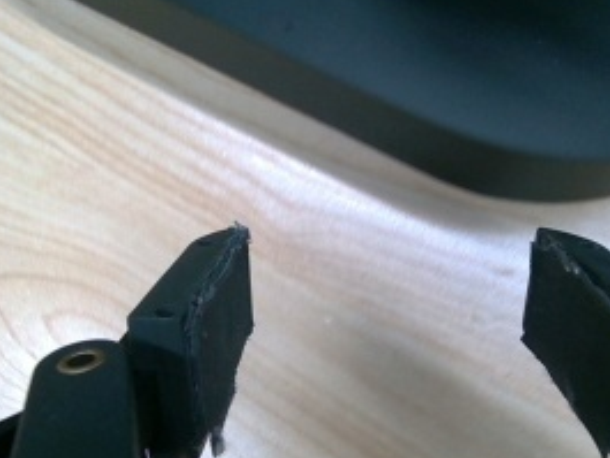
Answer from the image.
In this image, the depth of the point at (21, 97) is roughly 18 centimeters.
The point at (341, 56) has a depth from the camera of 17 centimeters.
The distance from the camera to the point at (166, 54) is 18 centimeters.
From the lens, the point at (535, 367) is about 13 centimeters away.
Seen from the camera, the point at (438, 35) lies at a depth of 17 centimeters.
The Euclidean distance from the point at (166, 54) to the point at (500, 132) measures 12 centimeters.
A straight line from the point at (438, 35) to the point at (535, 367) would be 11 centimeters long.
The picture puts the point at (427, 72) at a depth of 16 centimeters.
